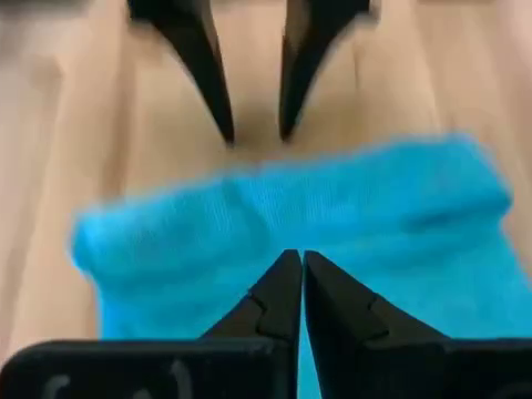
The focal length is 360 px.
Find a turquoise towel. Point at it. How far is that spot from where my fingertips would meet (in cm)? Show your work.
Where the fingertips would meet: pixel (302, 266), depth ≈ 11.0 cm
Turquoise towel: pixel (395, 206), depth ≈ 17.7 cm
Forward = object depth - fingertip depth = 17.7 - 11.0 = 6.7 cm
Right of the fingertips ≈ 5.2 cm
Down from the fingertips ≈ -1.7 cm
Distance = √(forward² + right² + down²) = √(6.7² + 5.2² + (-1.7)²) = 8.6 cm
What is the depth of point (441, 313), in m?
0.164
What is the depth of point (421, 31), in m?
0.222
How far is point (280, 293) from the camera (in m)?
0.076
